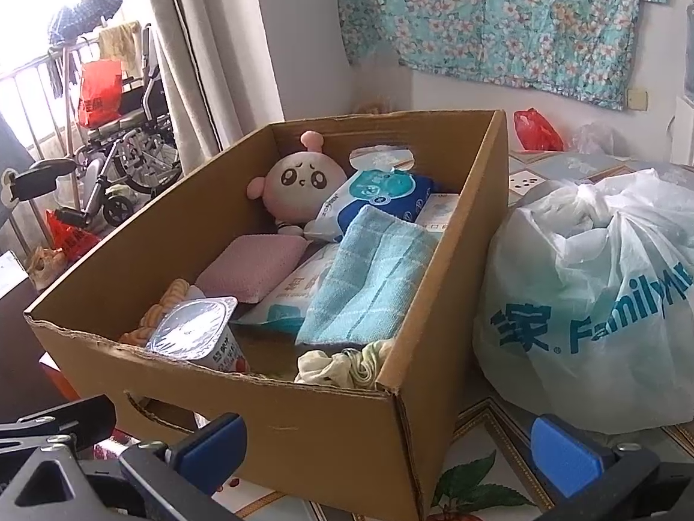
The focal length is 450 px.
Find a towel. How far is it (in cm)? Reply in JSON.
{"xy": [362, 300], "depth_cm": 31.2}
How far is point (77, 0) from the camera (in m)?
1.245
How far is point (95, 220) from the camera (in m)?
1.664
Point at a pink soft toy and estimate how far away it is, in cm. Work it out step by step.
Position in the image: (299, 183)
Edge pixels: (270, 212), (329, 158)
Size in pixels = √((329 − 270)² + (212 − 158)²) = 80 px
Physical size ≈ 9.1 cm
Distance from the camera = focal length × physical size / size in pixels = 450 × 9.1 / 80 = 51.2 cm
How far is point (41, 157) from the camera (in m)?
1.676
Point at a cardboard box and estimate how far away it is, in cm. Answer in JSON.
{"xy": [359, 452], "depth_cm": 18.2}
